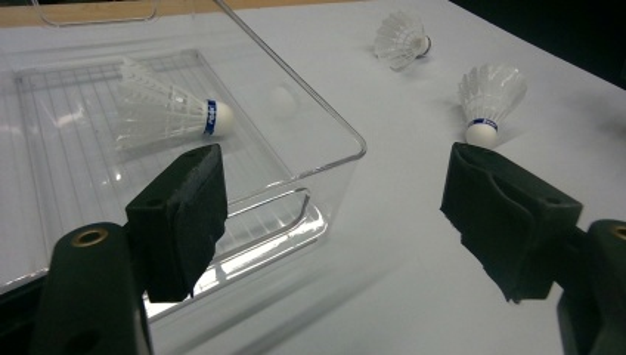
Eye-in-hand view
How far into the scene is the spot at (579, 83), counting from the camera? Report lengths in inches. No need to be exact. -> About 18 in.
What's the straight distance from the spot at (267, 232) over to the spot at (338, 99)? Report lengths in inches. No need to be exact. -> About 7 in.
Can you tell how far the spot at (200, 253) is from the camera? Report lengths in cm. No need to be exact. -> About 8 cm.
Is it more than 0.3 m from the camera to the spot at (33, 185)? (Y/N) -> N.
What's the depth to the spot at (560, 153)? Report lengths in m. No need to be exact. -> About 0.33 m.
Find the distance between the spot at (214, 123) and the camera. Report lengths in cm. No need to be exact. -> About 24 cm.
